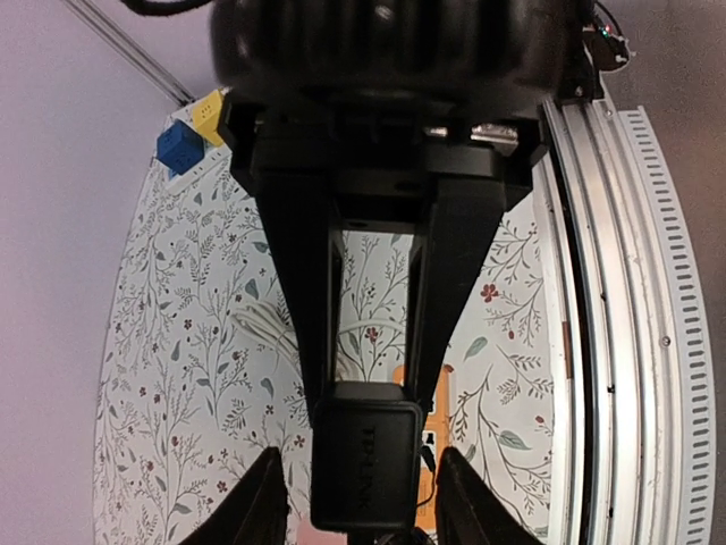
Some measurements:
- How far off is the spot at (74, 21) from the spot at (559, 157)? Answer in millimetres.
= 894
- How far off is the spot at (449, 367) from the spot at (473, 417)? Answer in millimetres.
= 56
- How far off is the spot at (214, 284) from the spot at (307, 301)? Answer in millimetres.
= 465
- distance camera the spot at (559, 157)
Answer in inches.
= 16
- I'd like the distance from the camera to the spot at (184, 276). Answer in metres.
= 0.56
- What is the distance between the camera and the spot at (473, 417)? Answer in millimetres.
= 343
